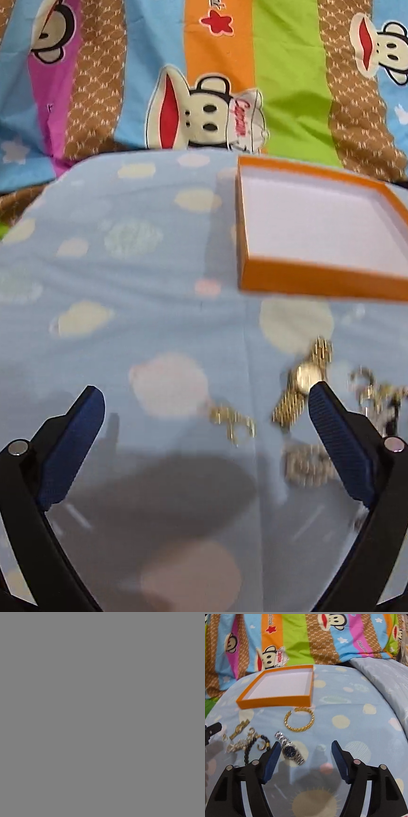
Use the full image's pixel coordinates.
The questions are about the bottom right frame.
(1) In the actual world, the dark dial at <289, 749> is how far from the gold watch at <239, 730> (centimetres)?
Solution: It comes to 13.8 centimetres.
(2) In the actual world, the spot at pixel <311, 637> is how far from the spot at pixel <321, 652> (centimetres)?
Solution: It comes to 12.1 centimetres.
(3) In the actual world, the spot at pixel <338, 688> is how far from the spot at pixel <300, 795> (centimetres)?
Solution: It comes to 26.6 centimetres.
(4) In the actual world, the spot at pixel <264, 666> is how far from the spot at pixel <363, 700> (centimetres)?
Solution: It comes to 52.7 centimetres.
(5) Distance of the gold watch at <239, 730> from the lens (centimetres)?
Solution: That's 18.5 centimetres.
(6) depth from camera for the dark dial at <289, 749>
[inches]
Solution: 5.5 inches, roughly.
